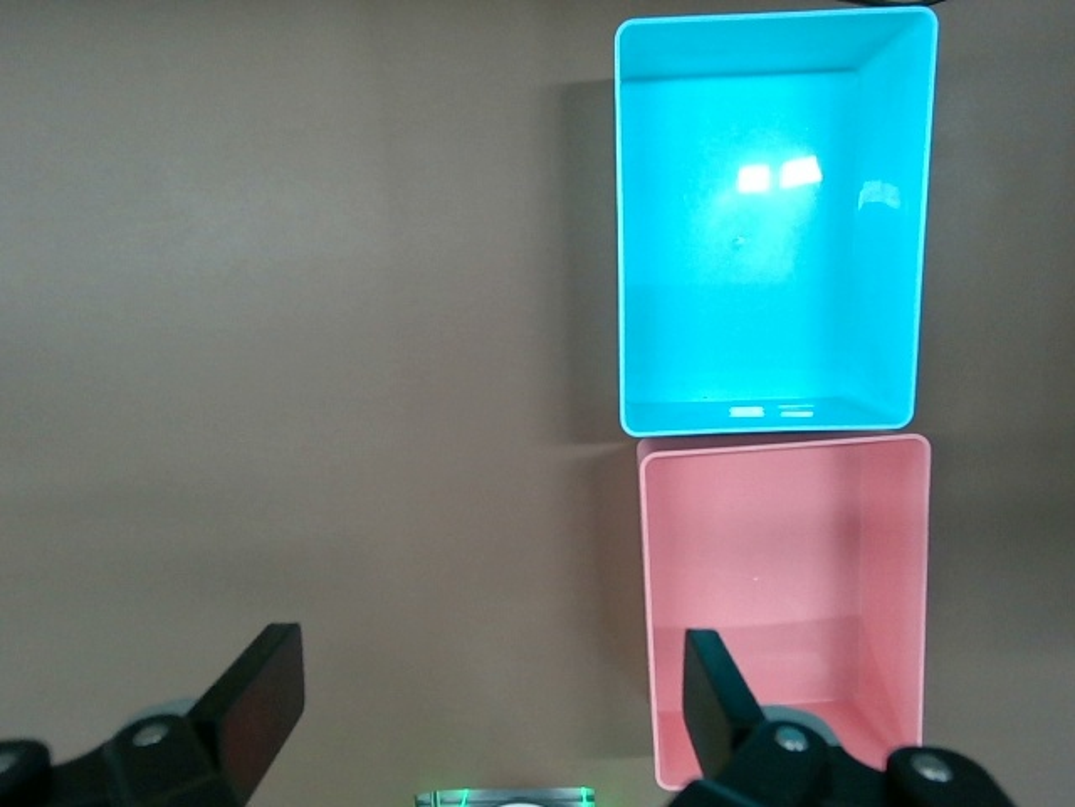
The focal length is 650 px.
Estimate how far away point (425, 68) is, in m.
0.585
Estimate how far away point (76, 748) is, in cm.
69.8
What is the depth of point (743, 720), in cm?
11.3
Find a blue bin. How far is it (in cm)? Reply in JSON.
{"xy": [773, 219], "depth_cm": 59.9}
